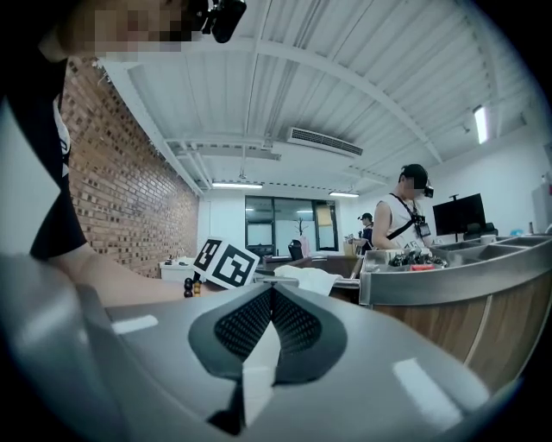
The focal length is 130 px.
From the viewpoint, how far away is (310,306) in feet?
0.236

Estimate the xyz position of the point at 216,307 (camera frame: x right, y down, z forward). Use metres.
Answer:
(-0.036, 0.054, 0.065)

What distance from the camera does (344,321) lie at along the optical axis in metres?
0.055

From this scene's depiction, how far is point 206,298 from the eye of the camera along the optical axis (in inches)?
2.87

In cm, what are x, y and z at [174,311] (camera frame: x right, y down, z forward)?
(-5.8, 5.3, 5.3)

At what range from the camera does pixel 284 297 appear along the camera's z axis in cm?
9.0

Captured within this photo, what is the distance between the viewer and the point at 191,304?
63 millimetres

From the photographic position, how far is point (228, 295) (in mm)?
80

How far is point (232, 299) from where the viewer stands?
7.6cm

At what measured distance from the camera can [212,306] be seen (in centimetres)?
6.6

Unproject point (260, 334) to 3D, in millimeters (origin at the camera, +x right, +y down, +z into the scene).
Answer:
(-14, 96, 86)

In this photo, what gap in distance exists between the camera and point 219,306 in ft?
0.218
